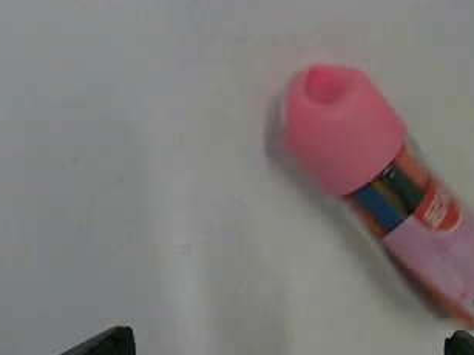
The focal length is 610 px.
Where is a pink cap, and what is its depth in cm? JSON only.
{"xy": [346, 133], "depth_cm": 22.1}
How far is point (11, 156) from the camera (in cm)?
22.2
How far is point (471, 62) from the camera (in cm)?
26.4
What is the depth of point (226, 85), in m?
0.236
